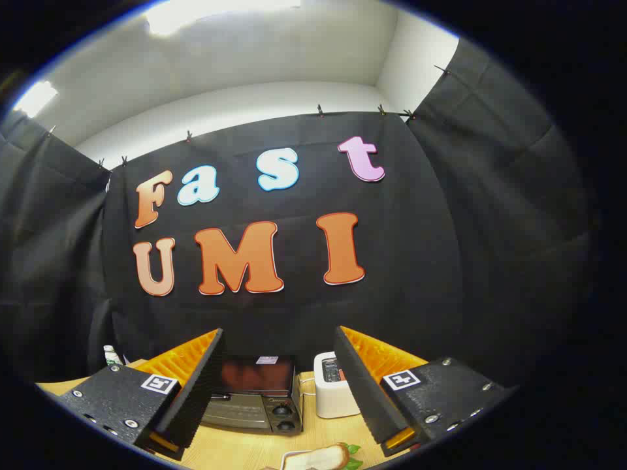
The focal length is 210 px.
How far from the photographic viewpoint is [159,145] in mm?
966

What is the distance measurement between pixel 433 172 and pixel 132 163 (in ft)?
5.497

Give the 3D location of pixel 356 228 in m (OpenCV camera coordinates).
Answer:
(0.159, -0.030, 0.782)

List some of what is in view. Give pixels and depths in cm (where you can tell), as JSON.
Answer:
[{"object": "wooden table", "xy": [248, 450]}, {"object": "food", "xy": [323, 457]}, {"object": "white toaster", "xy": [332, 391], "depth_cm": 29.3}, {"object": "dark toaster oven", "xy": [256, 395], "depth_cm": 25.8}]

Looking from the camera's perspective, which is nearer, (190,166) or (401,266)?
(401,266)

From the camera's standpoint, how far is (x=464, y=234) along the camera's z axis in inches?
28.42

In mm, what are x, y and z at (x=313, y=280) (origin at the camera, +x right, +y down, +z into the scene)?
(4, 180, 729)

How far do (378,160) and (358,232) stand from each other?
0.398 metres

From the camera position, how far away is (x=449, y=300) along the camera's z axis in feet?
2.312

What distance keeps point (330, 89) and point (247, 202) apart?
1.705 m

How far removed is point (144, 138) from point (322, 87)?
173.7 cm

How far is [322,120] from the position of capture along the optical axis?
945mm

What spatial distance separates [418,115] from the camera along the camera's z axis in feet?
3.045

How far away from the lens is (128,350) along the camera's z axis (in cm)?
60.1

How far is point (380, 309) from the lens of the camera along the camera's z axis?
702 millimetres

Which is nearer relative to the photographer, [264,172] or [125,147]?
[264,172]

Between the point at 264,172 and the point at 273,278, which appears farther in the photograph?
the point at 264,172

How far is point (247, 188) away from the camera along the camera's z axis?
827mm
